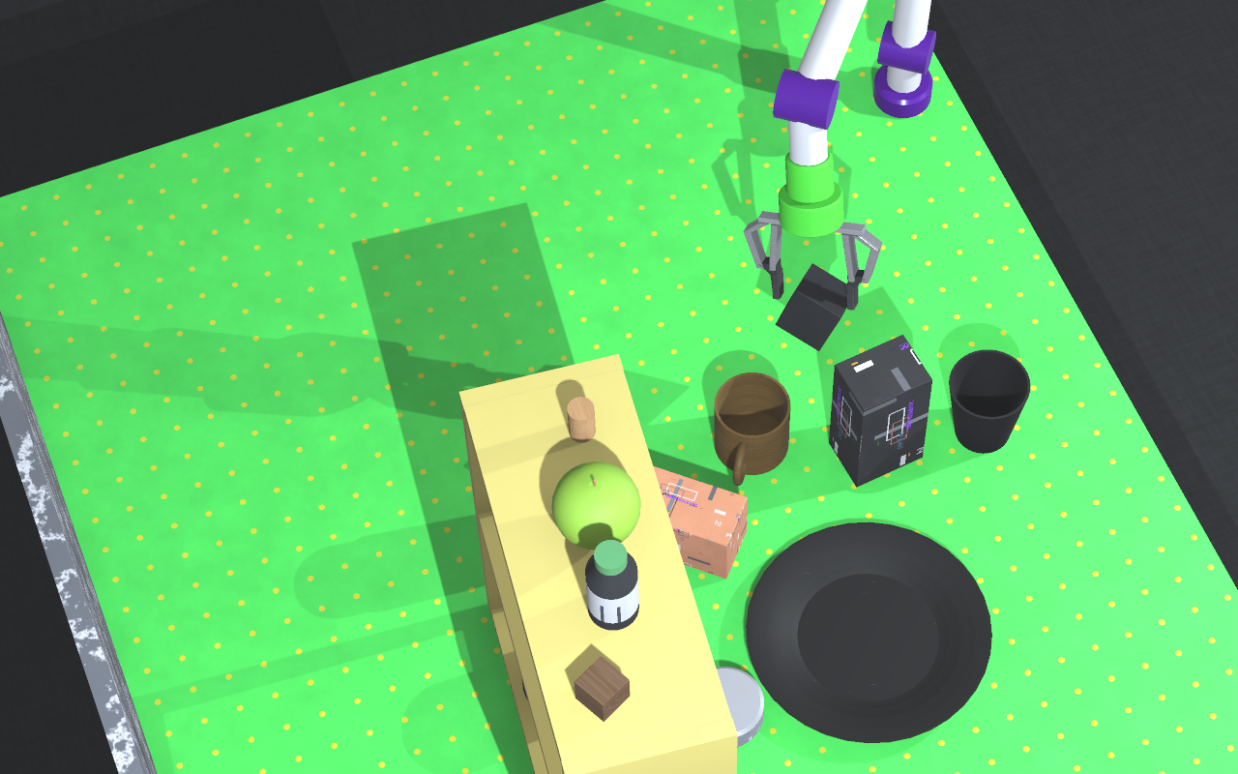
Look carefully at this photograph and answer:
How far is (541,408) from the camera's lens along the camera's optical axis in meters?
2.893

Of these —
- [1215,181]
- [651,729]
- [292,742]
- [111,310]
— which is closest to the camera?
[651,729]

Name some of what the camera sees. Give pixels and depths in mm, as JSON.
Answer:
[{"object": "cylinder", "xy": [581, 419], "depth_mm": 2836}, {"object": "mug", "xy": [751, 424], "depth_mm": 3401}]

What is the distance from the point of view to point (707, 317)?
3.481m

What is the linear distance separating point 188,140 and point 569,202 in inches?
18.76

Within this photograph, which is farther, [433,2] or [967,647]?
[433,2]

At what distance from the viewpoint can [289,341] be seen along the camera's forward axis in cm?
347.8

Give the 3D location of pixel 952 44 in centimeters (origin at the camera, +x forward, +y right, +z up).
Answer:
(447.7, 50.1, 51.6)

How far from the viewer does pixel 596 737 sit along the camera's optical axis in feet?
8.897

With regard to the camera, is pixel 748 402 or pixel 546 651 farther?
pixel 748 402

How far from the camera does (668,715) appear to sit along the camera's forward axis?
2.721m

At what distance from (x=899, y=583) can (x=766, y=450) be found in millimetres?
209

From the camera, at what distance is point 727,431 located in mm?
3309

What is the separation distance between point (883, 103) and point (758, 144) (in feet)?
0.524

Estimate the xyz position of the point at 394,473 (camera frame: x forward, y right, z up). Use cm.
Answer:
(338.4, -25.6, -9.8)

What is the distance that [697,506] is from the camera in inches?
128.42

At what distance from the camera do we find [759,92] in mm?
3648

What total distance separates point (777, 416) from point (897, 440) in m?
0.155
